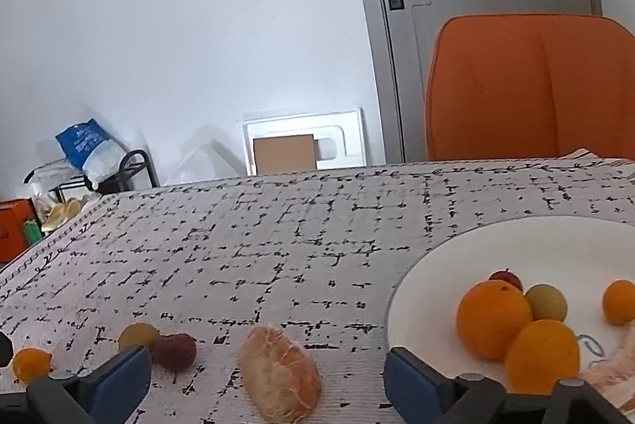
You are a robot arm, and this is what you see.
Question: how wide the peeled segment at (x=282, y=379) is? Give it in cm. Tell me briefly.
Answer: Close to 3.8cm.

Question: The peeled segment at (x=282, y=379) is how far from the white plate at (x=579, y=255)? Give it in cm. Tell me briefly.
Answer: Looks like 19.7cm.

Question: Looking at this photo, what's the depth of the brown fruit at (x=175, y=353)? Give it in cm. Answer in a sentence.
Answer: It's roughly 26.1cm from the lens.

